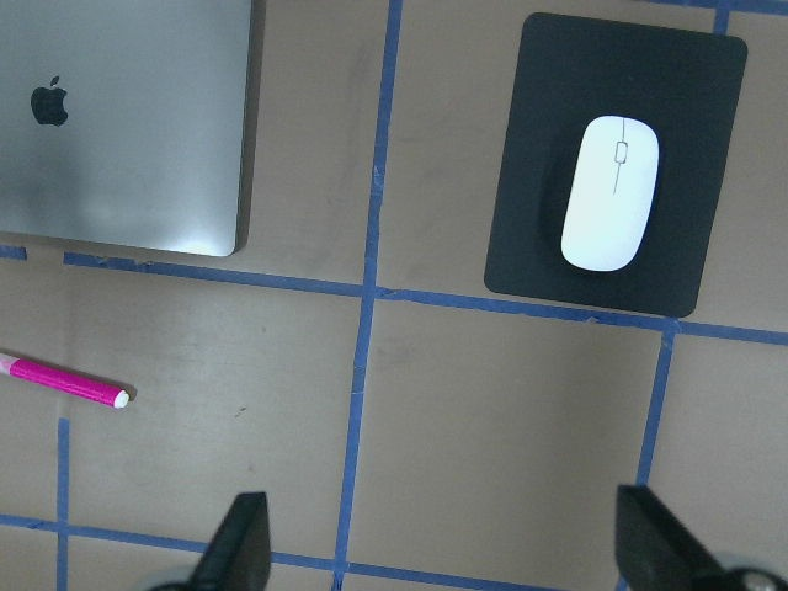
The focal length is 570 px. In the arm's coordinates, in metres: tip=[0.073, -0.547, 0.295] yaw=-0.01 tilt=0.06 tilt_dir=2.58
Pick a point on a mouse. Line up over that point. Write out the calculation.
Mouse: pixel (613, 181)
Where the gripper would land: (433, 337)
Gap right in the picture ≈ 0.133 m
Gap up in the picture ≈ 0.117 m
Picture right, in the arm's axes = (cos(yaw), sin(yaw)) = (cos(-0.01), sin(-0.01)) = (1.000, -0.010)
Picture up, in the arm's axes = (-sin(yaw), cos(yaw)) = (0.010, 1.000)
Move = gap right × picture right + gap up × picture up = 0.133 × (1.000, -0.010) + 0.117 × (0.010, 1.000) = (0.134, 0.116) m
New position = tip + move = (0.073, -0.547) + (0.134, 0.116) = (0.207, -0.431) m
Length of the move = √(0.134² + 0.116²) = 0.177 m
Lined up before the move (within 0.02 m)? 0.177 ≥ 0.02, so no
